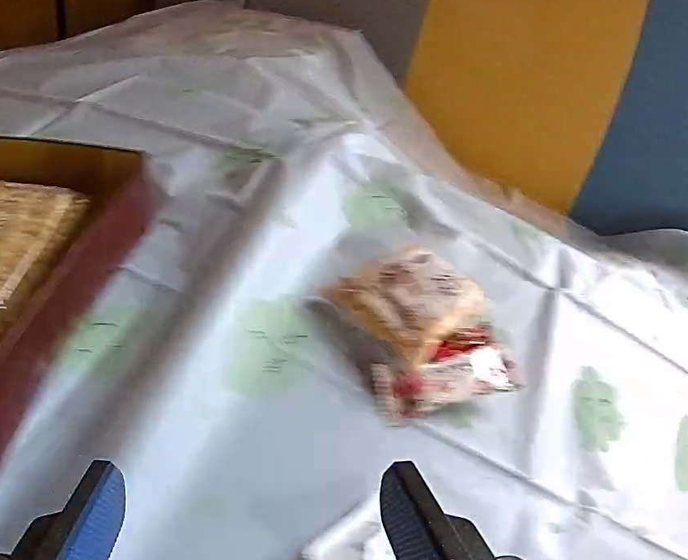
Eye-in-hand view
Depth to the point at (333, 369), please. Approximately 10 inches.
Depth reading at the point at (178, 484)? Approximately 8 inches.
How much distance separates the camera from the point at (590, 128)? Approximately 31 inches.
